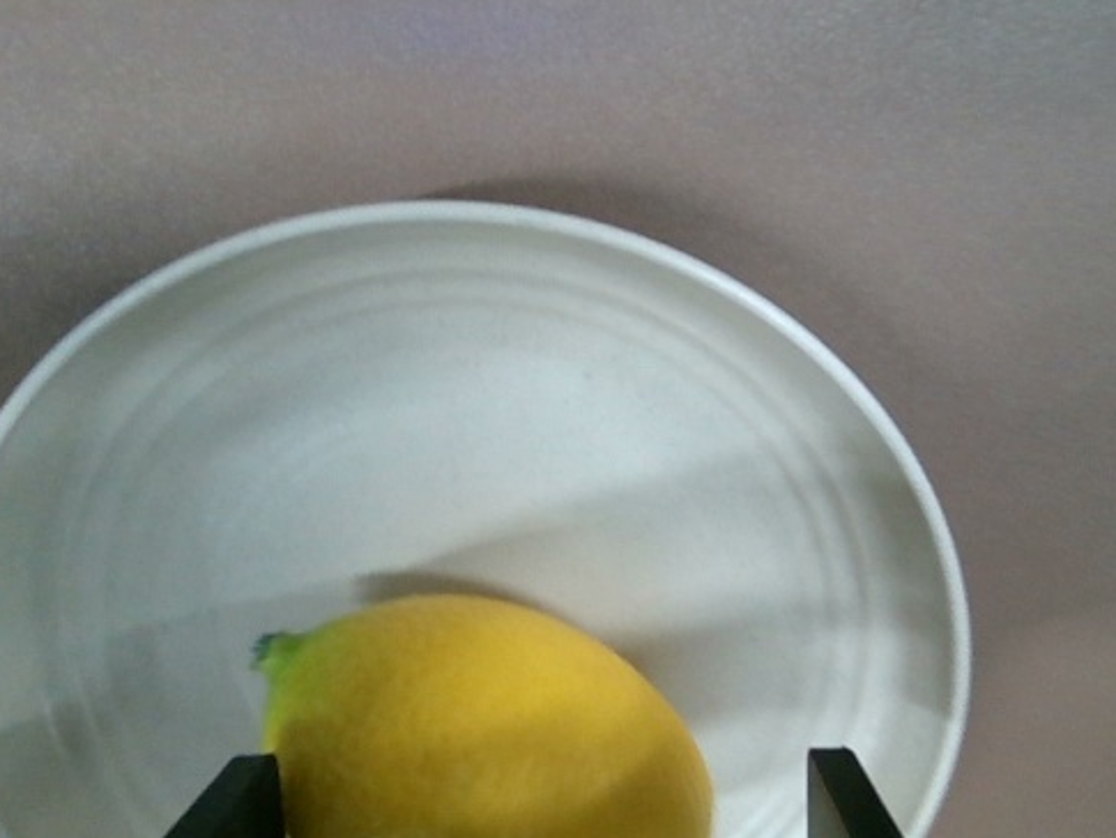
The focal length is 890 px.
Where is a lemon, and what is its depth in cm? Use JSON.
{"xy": [486, 781], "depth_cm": 14.3}
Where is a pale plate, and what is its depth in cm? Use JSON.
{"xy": [553, 367], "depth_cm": 17.5}
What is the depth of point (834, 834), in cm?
13.1
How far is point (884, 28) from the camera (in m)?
0.164
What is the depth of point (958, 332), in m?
0.184
